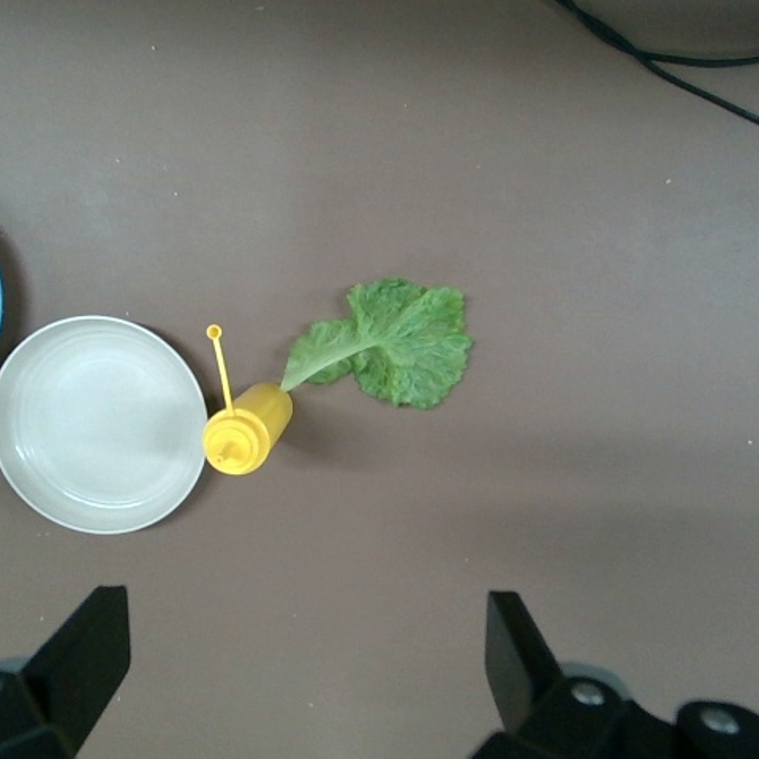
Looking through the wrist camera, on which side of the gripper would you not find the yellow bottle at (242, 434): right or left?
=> right
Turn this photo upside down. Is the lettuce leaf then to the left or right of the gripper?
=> left
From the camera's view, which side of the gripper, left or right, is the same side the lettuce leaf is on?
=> right
